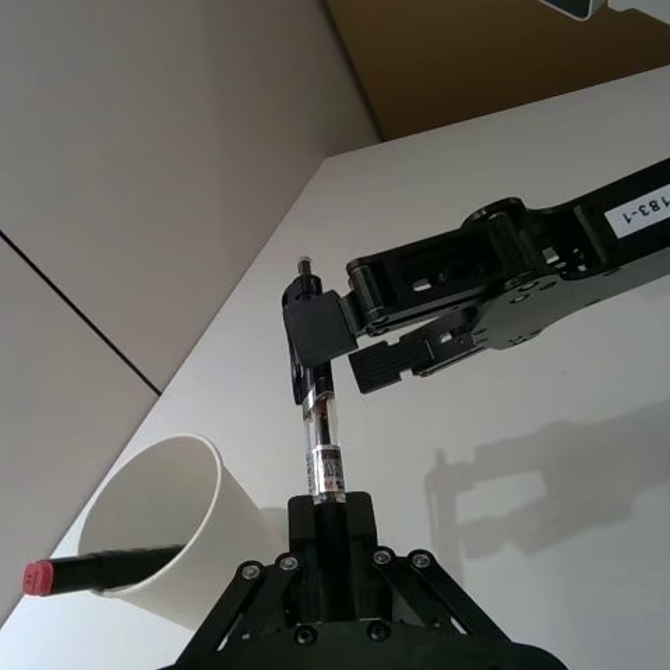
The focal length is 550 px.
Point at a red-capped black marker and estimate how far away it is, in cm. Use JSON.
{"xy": [101, 571], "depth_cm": 24.8}
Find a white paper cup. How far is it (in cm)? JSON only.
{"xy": [175, 494], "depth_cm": 32.0}
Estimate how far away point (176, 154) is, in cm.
57.3
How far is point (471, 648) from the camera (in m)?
0.11
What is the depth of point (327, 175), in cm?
74.1
